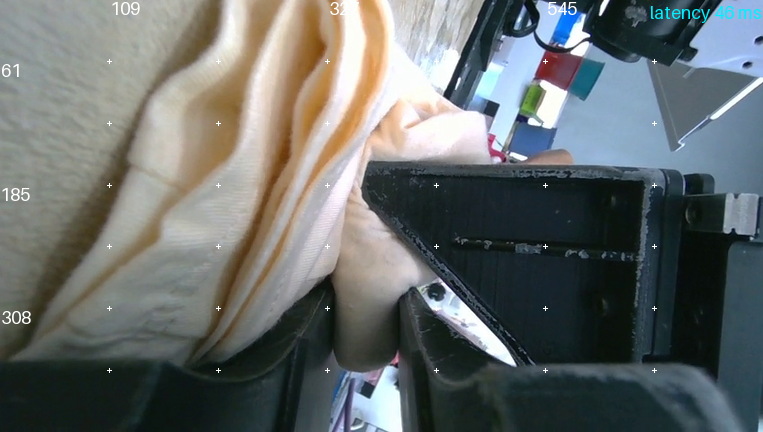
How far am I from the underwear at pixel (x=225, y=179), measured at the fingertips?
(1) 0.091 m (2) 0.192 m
1
